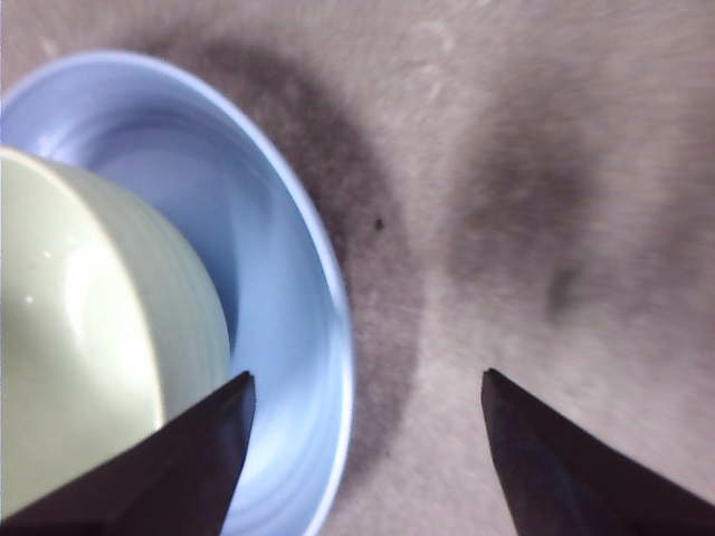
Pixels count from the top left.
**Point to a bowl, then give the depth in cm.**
column 89, row 335, 21.2 cm

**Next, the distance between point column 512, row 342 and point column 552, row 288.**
2.0 cm

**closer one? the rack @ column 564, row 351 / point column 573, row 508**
no rack in this image

